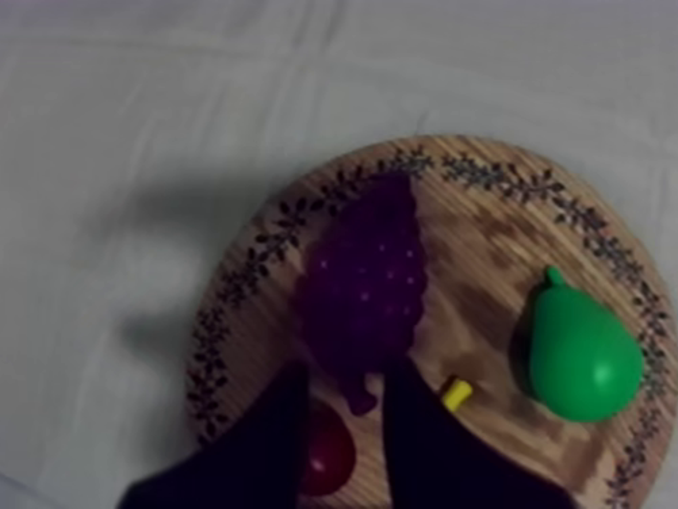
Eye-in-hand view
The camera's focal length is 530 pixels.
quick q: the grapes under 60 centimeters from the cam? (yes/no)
yes
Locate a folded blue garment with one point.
can't see any folded blue garment
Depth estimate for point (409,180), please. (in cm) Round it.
29
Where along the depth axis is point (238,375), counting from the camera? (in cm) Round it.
30
